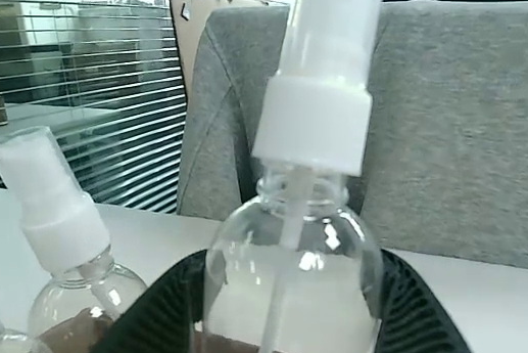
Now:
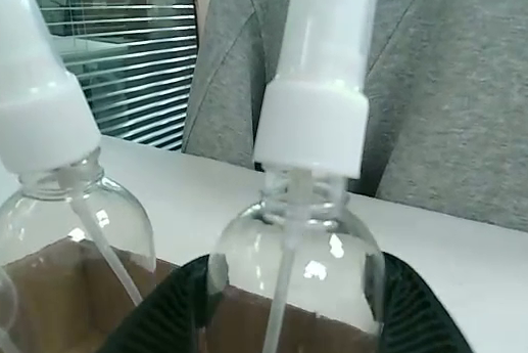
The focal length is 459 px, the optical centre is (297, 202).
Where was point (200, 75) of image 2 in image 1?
[188, 145]
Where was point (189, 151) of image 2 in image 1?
[183, 213]
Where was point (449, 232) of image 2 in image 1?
[421, 268]
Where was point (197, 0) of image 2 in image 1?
[183, 65]
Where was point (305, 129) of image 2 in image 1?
moved
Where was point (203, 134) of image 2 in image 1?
[195, 198]
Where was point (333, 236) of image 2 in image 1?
moved
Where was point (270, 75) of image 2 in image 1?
[250, 140]
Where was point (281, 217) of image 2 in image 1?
moved
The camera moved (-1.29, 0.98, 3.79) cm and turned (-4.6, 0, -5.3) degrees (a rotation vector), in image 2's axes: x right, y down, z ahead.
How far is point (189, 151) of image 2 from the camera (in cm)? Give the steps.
Match in image 1: (183, 213)
Lens distortion: small
With the camera's turn undone = (183, 213) rotated by (4.6, 0, 5.3) degrees = (184, 166)
Parallax in y = 166 - 151 = 15 px
Pixels from centre = 166 - 202 = -36 px
Depth = (focal length * move down - pixels from centre * move ahead) / parallax = (459 * 0.98 - (-36) * 3.79) / 15 = (449.82 - (-136.44)) / 15 = 586.26 / 15 = 39.1 cm
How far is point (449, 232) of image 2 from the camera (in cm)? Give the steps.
Match in image 1: (421, 268)
Lens distortion: small
With the camera's turn undone = (421, 268) rotated by (4.6, 0, 5.3) degrees = (415, 242)
Parallax in x = 415 - 449 = -34 px
Pixels from centre = 415 - 297 = 118 px
Depth = (focal length * move right - pixels from centre * move ahead) / parallax = (459 * (-1.29) - 118 * 3.79) / (-34) = (-592.11 - 447.22) / (-34) = -1039.33 / (-34) = 30.6 cm
